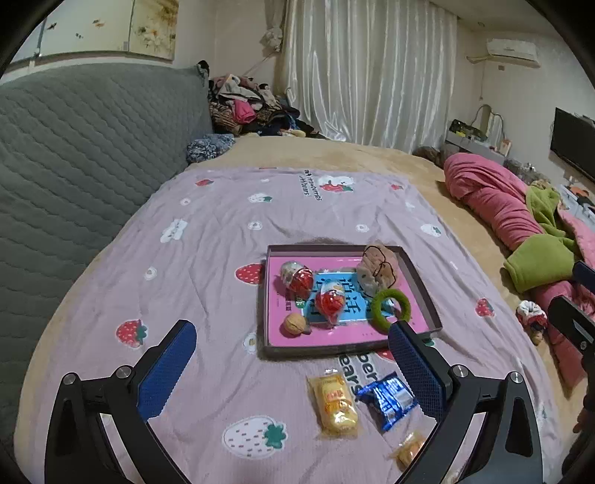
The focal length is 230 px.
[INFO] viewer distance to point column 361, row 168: 104.6 cm
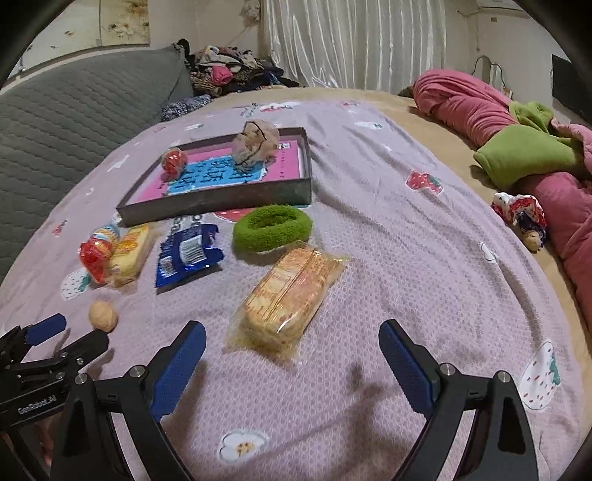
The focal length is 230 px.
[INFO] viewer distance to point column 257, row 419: 11.3 cm
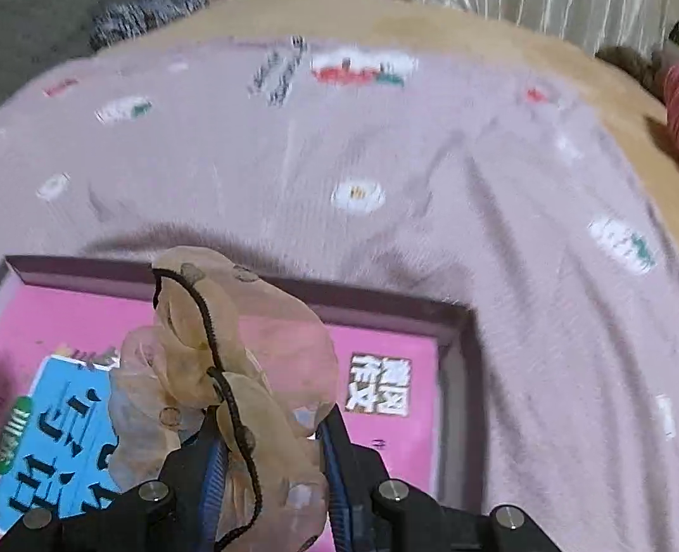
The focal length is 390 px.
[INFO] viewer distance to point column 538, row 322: 21.8 cm
